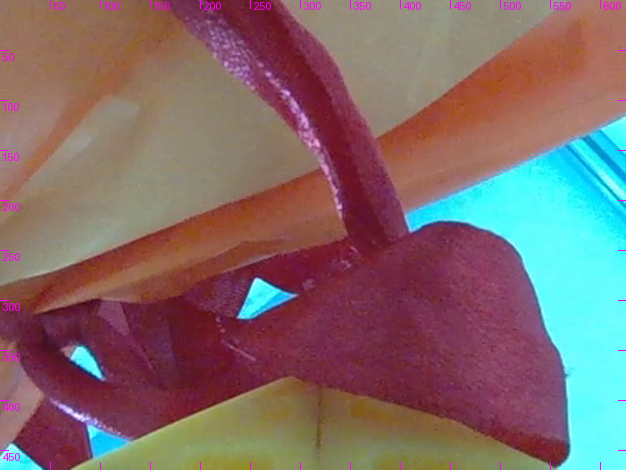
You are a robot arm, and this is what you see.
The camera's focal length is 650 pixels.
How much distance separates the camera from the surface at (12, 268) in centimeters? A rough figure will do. ~9 centimetres
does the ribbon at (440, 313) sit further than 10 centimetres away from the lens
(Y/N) N
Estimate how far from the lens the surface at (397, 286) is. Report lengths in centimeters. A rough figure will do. ~9 centimetres
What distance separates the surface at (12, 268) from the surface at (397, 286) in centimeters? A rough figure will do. ~5 centimetres
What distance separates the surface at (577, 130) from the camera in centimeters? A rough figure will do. ~13 centimetres
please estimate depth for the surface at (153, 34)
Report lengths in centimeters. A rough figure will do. ~8 centimetres
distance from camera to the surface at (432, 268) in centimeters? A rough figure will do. ~9 centimetres
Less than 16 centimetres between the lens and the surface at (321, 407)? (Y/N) Y
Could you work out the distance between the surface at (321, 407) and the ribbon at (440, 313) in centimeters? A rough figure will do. ~2 centimetres
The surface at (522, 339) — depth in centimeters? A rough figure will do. ~9 centimetres
